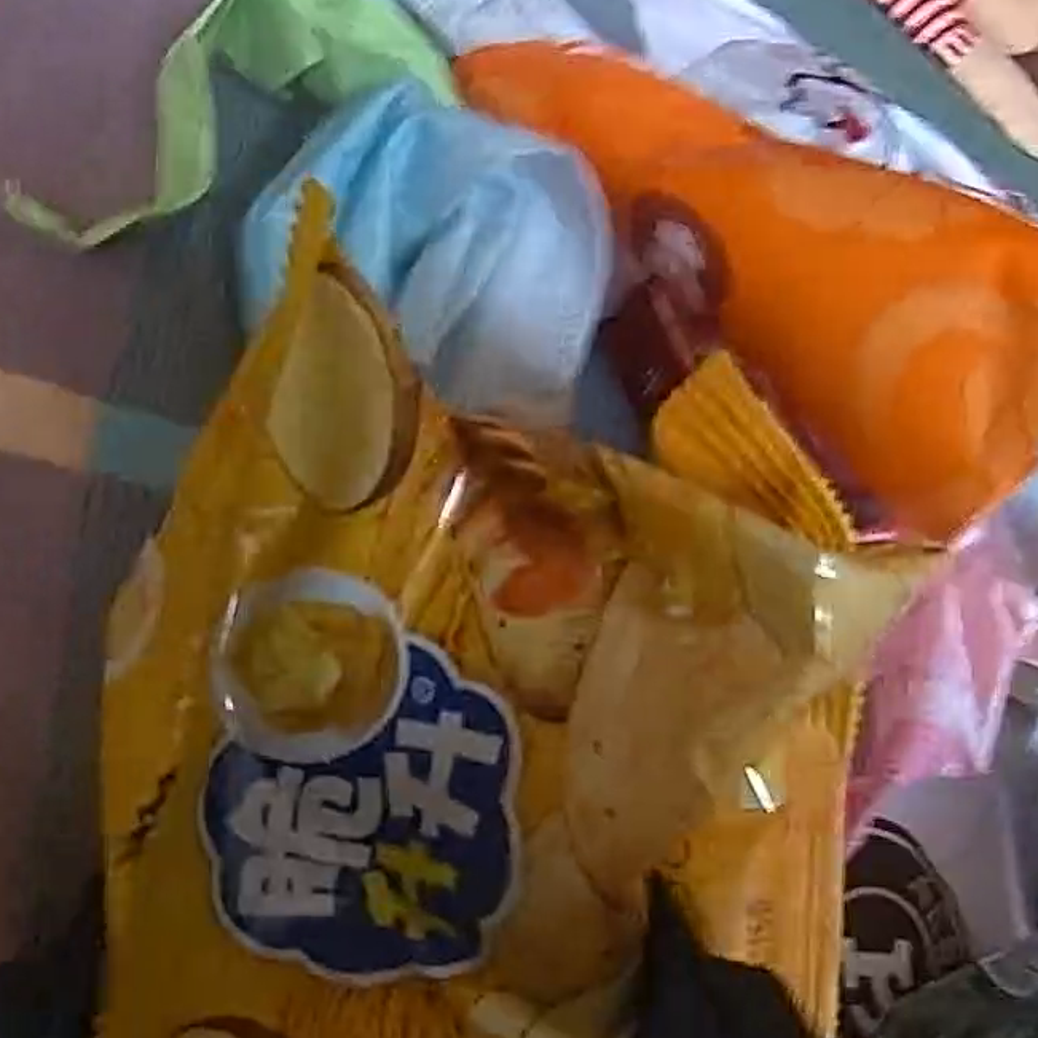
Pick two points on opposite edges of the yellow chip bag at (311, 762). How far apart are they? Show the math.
True size ≈ 6.3 cm
Edges: (107, 655), (640, 937)
Apparent size = √((640 - 107)² + (937 - 655)²) = 603 px
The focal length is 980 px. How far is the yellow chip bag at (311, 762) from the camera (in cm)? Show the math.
Distance from the camera = focal length · true size / apparent size = 980 · 6.3 / 603 = 10.2 cm
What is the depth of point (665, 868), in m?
0.09
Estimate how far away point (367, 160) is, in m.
0.15
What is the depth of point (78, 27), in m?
0.19
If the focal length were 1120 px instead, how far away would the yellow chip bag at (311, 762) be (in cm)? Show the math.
Distance from the camera = focal length · true size / apparent size = 1120 · 6.3 / 603 = 11.7 cm
